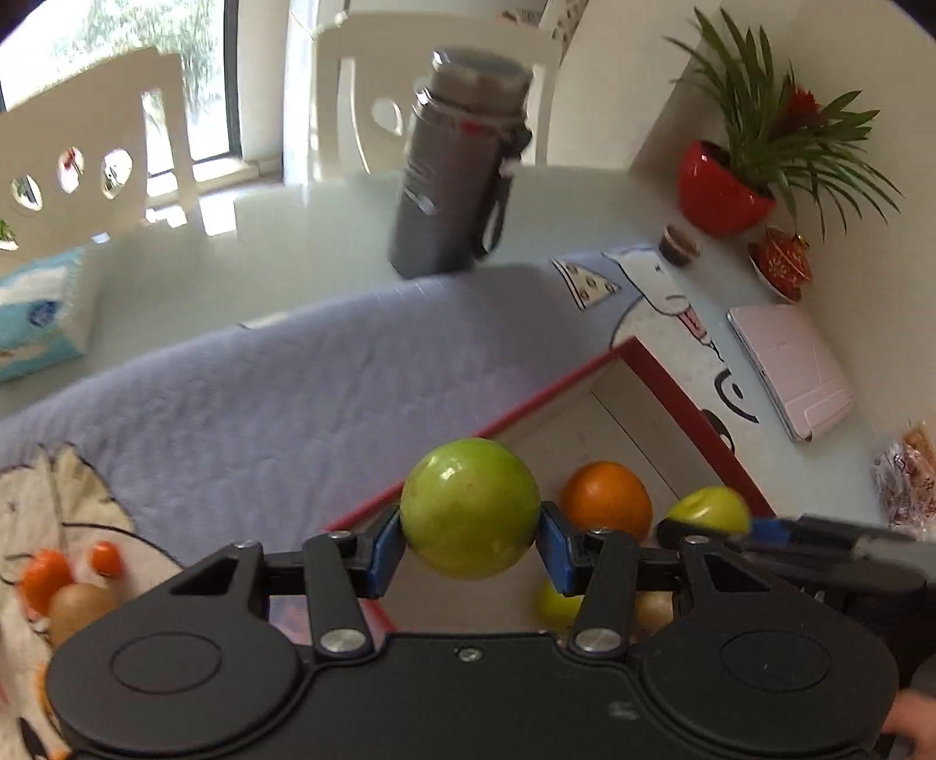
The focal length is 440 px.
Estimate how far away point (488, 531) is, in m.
0.117
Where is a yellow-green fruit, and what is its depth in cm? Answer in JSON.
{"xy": [557, 610], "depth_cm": 20.1}
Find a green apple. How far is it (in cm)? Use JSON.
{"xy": [469, 502], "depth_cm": 11.7}
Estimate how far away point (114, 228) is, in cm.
34.4
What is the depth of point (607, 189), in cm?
52.0
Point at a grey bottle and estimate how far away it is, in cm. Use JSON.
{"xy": [469, 127], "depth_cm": 23.0}
